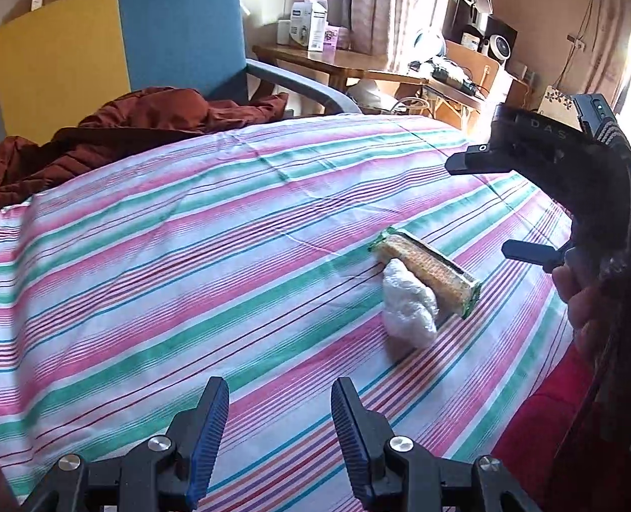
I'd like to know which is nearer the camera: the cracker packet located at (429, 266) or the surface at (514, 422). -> The surface at (514, 422), it seems.
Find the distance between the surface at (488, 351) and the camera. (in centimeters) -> That's 22.9 cm.
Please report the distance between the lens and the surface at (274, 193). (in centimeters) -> Estimated at 33.2 cm.
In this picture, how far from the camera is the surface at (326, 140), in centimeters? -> Looks like 45.3 cm.
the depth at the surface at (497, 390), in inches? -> It's roughly 8.0 in from the lens.
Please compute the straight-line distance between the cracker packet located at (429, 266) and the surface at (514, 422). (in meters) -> About 0.145 m, straight-line.
